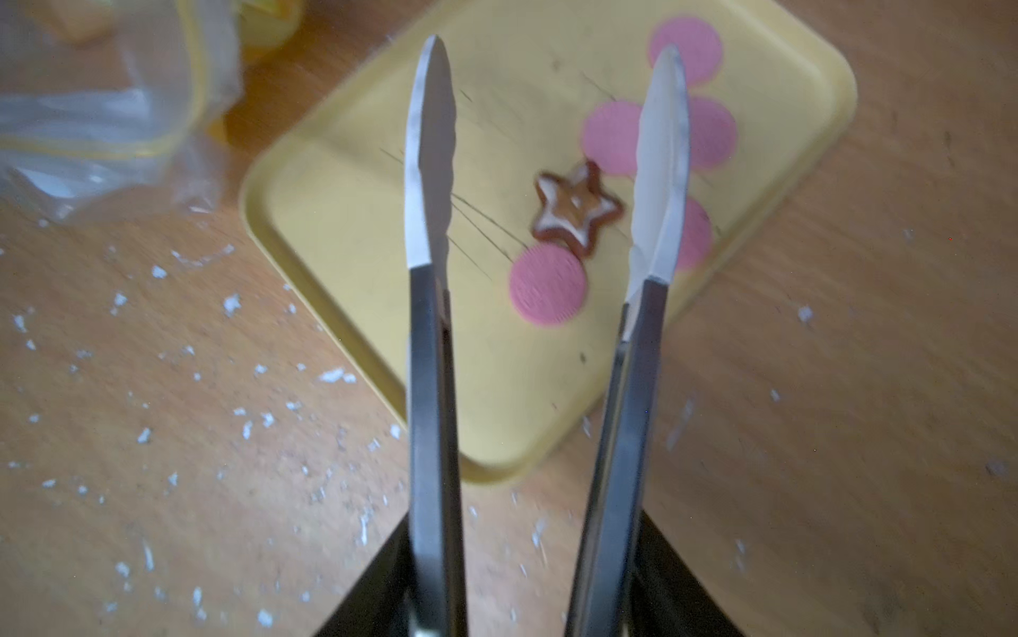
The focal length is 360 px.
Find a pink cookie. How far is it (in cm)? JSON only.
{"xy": [546, 275], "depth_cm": 19.4}
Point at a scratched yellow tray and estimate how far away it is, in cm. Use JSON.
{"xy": [538, 56], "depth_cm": 21.8}
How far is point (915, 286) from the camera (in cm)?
18.9
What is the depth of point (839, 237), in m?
0.195
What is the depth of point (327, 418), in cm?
18.9
